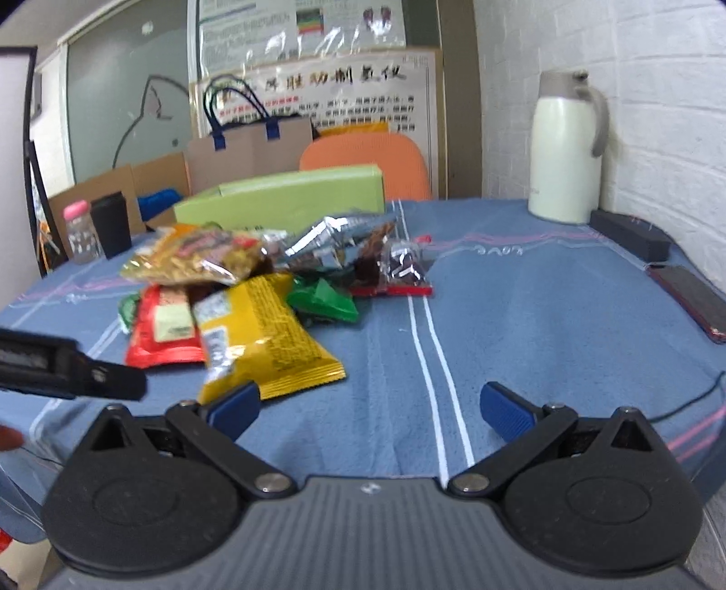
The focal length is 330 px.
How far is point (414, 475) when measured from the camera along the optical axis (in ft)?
0.479

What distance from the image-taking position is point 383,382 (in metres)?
0.206

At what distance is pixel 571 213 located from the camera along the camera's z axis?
47.6cm

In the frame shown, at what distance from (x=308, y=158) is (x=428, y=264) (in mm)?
666

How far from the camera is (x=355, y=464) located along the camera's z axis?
0.505ft

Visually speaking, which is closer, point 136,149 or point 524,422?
point 524,422

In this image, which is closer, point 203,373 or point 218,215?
point 203,373

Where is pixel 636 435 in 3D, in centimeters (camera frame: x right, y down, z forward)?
(7.0, 3.6, 6.5)

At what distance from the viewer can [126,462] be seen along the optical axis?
0.164ft

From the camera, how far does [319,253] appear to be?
0.822 feet

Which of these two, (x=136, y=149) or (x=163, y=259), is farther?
(x=136, y=149)

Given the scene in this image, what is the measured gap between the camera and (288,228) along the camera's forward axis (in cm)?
41.2

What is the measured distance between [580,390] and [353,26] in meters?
1.310

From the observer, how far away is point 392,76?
1025 mm

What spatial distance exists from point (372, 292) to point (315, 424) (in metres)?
0.146

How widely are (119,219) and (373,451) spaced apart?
0.668 m

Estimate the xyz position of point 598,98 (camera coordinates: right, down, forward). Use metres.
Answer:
(0.330, -0.298, 0.348)
